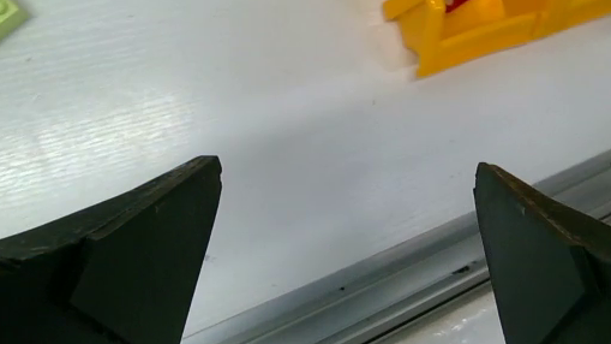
Which edge of the image, right or left, is the gripper closer to than the green brick at (1, 17) is?
right
When the gripper slides sideways to push the green brick at (1, 17), which side of the gripper leads, right or left, from the camera's view?
left
